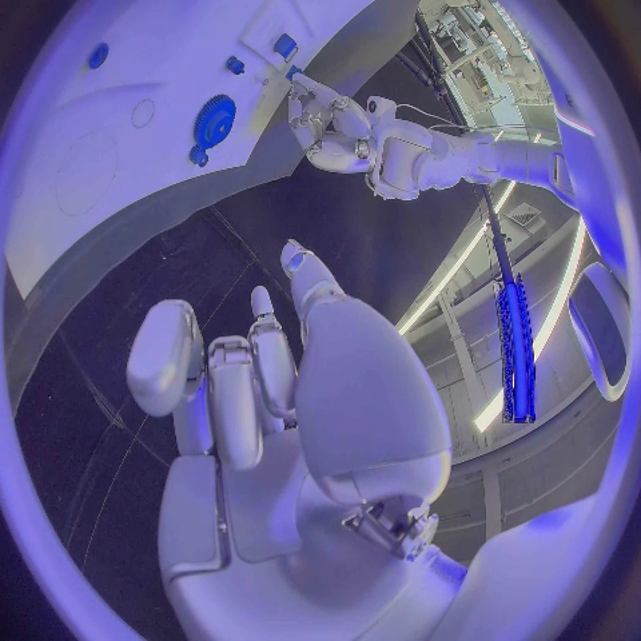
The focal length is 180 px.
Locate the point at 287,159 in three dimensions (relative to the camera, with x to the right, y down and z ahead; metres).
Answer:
(-0.090, -0.432, 0.511)

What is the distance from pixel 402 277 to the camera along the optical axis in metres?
1.229

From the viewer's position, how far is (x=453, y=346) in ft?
7.393

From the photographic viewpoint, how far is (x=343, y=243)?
105.6 centimetres

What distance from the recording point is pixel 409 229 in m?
1.068

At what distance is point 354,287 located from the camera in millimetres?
1211

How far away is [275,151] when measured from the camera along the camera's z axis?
393mm

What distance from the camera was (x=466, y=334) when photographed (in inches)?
85.51

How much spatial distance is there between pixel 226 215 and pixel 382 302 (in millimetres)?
1126

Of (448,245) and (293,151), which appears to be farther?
(448,245)

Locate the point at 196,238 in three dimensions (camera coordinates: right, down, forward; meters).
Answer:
(-0.456, -0.254, 0.586)

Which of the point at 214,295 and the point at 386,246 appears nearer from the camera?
the point at 214,295

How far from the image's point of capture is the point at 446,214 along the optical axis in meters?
1.045

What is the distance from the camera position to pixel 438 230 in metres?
1.094

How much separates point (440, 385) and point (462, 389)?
0.361m

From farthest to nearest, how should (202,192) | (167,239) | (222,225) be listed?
(222,225), (167,239), (202,192)

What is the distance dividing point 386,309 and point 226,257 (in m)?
1.146

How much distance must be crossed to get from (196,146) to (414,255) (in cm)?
134.7

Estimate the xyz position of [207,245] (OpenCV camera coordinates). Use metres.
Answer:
(-0.431, -0.243, 0.629)

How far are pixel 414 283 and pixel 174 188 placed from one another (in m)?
1.452

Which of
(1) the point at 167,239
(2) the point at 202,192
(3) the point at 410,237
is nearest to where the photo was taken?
(2) the point at 202,192

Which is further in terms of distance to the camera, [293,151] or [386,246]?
[386,246]

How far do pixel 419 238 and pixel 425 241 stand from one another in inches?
2.18
